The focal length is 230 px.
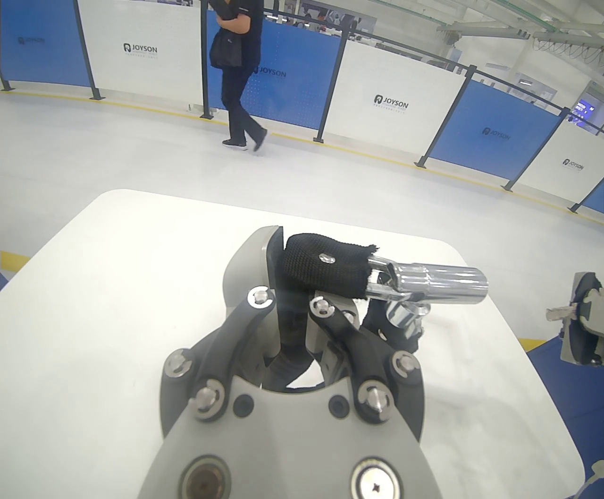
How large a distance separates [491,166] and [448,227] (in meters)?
1.827

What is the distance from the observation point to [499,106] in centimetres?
252.6

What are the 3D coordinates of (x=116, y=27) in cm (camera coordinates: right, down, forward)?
(-200.2, -251.3, 226.1)

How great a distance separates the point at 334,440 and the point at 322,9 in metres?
4.437

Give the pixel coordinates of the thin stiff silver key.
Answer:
[560,313]

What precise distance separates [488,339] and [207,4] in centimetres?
345.8

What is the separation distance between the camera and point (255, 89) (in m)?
2.706

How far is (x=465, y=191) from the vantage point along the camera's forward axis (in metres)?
2.855

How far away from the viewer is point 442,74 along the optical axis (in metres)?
2.434

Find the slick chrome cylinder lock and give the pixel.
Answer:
(438, 280)

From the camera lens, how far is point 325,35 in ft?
7.548

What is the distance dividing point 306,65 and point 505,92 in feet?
7.814

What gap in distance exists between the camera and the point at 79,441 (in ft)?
0.754

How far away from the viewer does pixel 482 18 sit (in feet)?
9.418

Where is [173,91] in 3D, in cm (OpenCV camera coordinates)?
(-152.2, -200.7, 275.6)

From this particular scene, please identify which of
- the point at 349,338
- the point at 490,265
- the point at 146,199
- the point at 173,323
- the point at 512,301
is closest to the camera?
the point at 349,338

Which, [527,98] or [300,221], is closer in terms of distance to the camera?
[300,221]

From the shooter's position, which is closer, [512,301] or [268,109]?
[512,301]

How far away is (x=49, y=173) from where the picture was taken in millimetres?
1512
